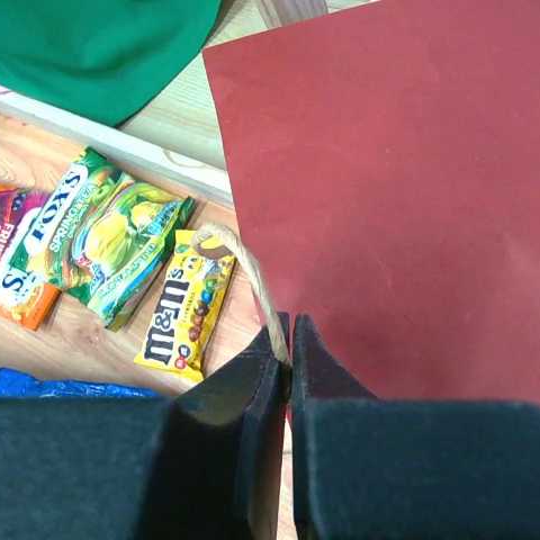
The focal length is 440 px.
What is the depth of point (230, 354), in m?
0.362
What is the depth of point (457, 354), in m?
0.166
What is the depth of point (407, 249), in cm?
18.1
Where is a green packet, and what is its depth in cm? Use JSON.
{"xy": [100, 239], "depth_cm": 38.8}
